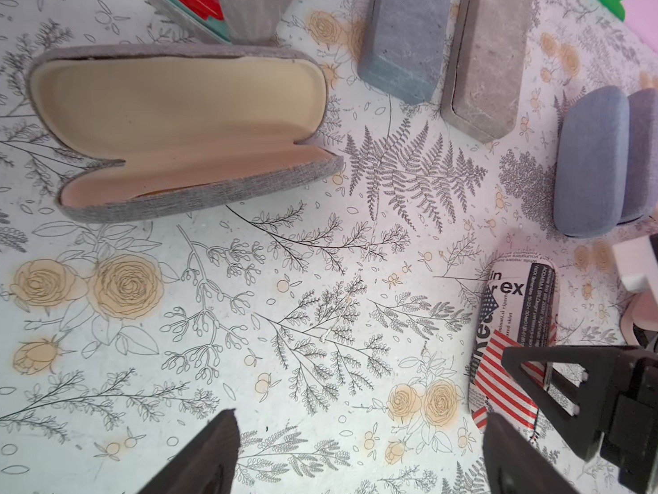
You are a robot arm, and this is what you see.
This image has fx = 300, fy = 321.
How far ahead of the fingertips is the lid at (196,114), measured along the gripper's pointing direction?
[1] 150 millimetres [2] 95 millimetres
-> 1
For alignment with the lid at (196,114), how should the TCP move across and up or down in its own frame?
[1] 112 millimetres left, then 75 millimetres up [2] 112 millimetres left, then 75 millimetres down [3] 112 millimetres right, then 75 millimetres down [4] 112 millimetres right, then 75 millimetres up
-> 1
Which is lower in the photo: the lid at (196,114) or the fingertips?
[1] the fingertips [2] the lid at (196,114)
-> 1
